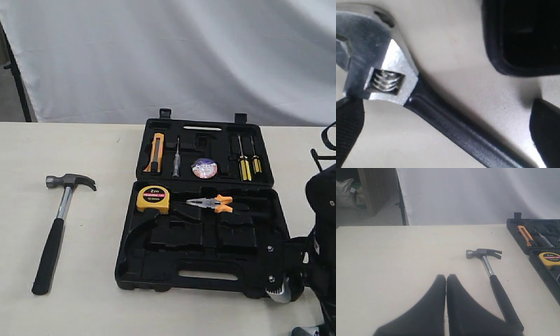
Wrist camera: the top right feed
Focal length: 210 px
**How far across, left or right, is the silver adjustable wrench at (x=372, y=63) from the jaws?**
left by 36 mm

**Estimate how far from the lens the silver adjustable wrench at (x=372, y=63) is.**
100 mm

